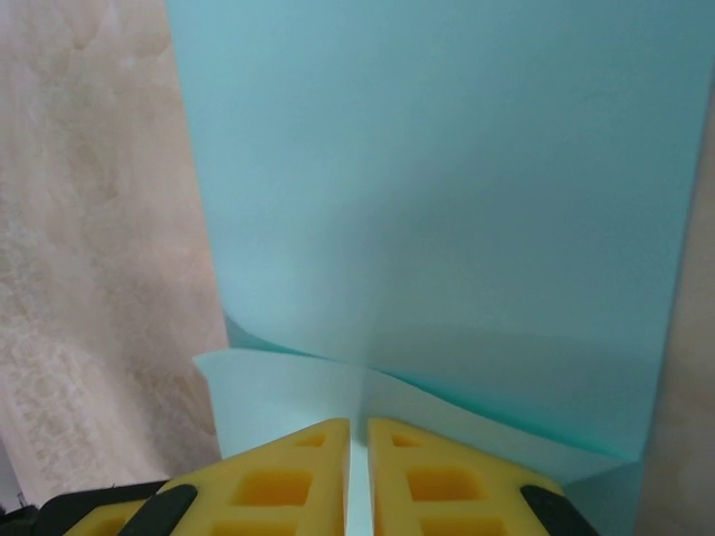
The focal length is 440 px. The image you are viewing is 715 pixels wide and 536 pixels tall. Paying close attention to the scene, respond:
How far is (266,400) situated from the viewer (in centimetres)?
11.9

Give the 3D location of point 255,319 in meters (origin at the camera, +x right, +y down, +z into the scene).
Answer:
(-0.026, 0.012, 0.113)

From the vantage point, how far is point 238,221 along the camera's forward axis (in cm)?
10.6

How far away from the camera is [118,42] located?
11.6cm

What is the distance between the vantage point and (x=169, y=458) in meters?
0.181

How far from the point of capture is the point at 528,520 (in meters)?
0.055

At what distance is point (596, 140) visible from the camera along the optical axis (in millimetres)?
55

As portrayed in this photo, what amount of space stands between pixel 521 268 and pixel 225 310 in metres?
0.083

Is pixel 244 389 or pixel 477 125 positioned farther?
pixel 244 389

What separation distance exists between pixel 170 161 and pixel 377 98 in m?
0.069

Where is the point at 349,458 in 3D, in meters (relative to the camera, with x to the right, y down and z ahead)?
(-0.002, 0.039, 0.093)

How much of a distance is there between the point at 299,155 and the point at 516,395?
6.0 cm

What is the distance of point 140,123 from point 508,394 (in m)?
0.116

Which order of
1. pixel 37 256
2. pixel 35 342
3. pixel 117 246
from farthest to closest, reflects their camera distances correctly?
pixel 35 342
pixel 37 256
pixel 117 246

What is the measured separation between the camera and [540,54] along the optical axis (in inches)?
2.23

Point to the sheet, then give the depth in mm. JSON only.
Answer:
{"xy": [447, 190], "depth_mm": 70}

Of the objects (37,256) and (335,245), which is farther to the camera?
(37,256)

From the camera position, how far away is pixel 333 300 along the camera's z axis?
0.093 m
